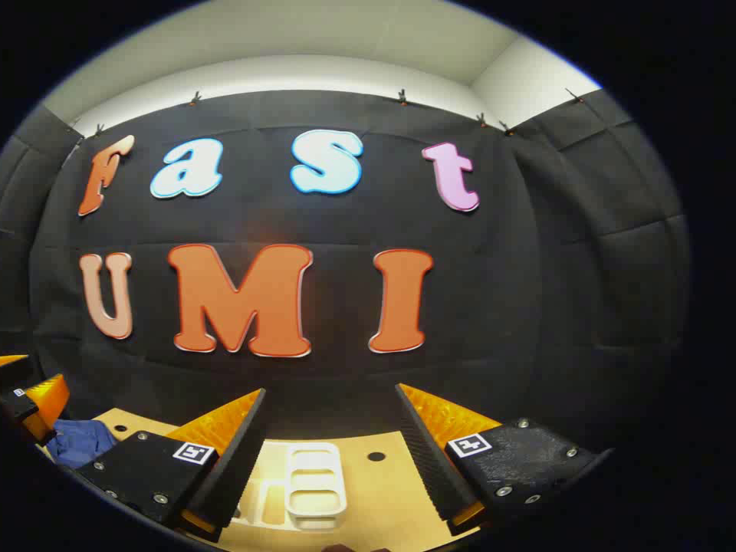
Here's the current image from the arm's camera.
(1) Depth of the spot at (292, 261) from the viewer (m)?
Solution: Close to 0.511 meters.
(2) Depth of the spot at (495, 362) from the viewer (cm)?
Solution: Its depth is about 66.4 centimeters.
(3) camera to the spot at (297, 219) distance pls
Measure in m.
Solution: Looks like 0.525 meters.
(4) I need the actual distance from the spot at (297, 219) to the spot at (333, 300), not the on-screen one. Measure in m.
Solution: They're about 0.224 meters apart.
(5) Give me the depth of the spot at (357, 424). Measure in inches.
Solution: Estimated at 24.3 inches.
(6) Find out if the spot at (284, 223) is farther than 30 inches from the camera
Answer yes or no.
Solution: no
